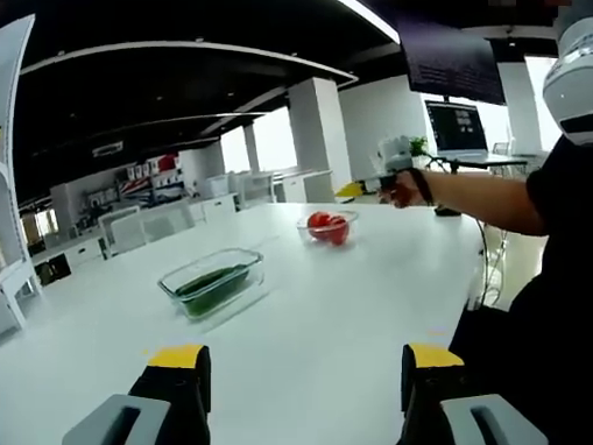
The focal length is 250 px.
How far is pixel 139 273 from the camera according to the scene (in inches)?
25.46

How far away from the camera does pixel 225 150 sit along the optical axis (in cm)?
612.6

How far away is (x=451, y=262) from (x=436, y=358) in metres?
0.405

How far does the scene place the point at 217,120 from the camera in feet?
18.392

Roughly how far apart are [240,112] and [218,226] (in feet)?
16.444

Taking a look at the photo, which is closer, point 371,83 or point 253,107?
point 371,83

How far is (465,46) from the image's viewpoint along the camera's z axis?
660mm

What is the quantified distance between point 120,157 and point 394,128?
6.303m

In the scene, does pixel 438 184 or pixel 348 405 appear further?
pixel 438 184

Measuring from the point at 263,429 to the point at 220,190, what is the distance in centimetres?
284.4

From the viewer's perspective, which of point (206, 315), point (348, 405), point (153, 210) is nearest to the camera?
point (348, 405)

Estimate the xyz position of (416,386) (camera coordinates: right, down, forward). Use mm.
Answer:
(42, 58, 65)

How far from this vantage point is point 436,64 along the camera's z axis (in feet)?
2.257

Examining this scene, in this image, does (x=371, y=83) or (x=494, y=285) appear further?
(x=371, y=83)

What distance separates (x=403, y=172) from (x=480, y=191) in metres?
0.170

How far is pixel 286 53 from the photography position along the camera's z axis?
312.8 cm

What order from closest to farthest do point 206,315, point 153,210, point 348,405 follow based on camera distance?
point 348,405
point 206,315
point 153,210

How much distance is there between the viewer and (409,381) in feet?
0.246

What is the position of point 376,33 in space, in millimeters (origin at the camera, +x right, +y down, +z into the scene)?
(1177, -2874, 2769)

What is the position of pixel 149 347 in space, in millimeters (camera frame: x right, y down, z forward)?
(-230, 191, 297)

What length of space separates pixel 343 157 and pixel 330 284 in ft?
14.725

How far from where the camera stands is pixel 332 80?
4346 mm

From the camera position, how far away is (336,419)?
166mm
